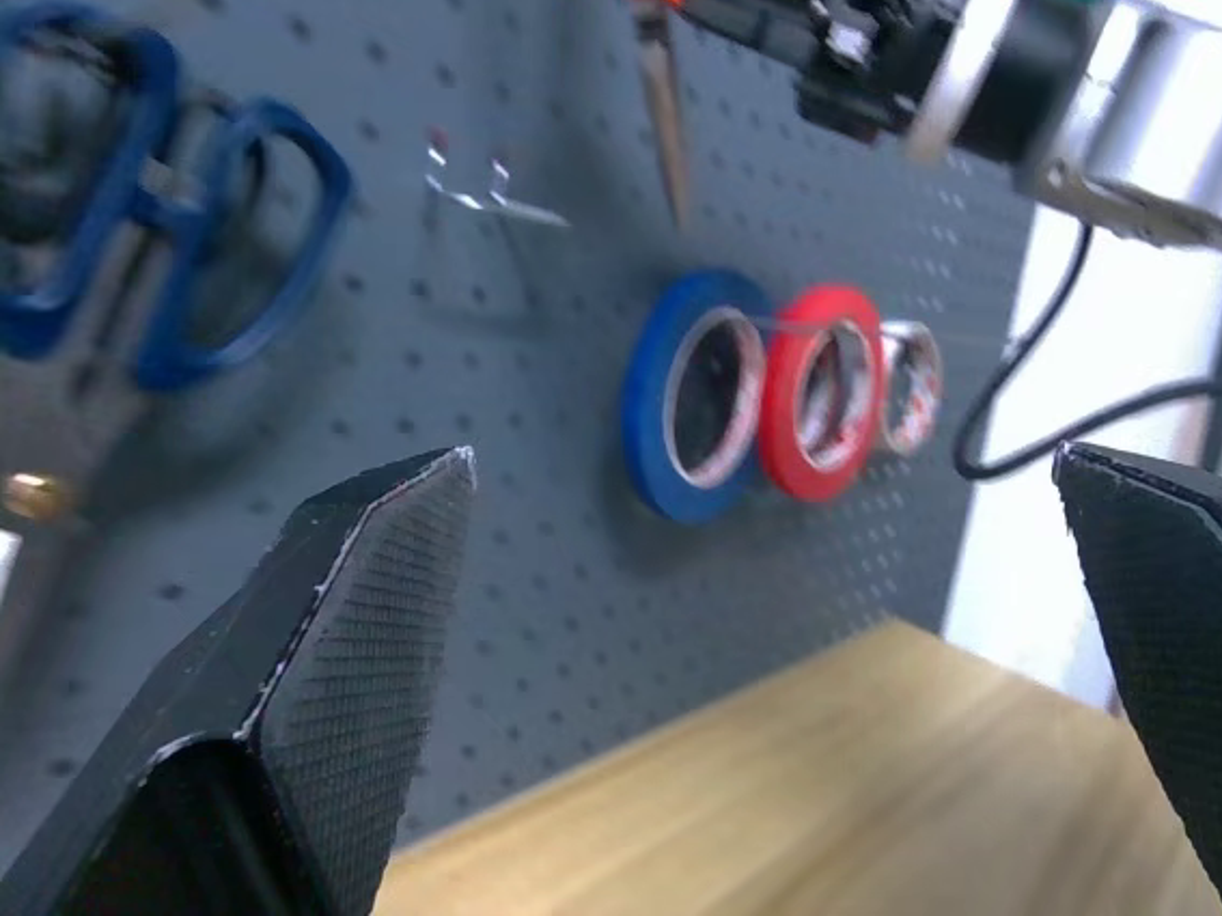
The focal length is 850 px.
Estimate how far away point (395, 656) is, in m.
0.080
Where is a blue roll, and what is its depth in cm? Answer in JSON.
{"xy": [705, 300], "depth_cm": 35.8}
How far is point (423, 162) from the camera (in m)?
0.269
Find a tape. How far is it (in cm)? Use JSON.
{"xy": [830, 313], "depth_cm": 41.5}
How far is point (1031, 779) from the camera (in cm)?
48.4
